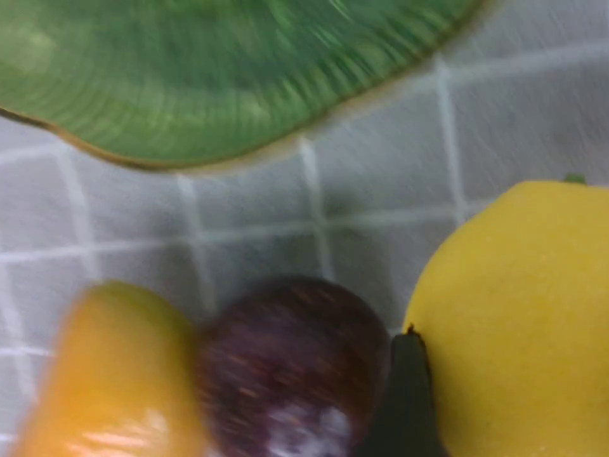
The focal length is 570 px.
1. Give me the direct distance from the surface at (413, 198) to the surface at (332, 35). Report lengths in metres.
0.06 m
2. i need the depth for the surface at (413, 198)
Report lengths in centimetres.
18 cm
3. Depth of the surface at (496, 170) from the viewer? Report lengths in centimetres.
17 cm
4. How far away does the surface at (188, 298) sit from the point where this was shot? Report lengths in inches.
9 in
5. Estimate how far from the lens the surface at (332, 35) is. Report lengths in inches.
7 in
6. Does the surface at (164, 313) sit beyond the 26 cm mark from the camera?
no
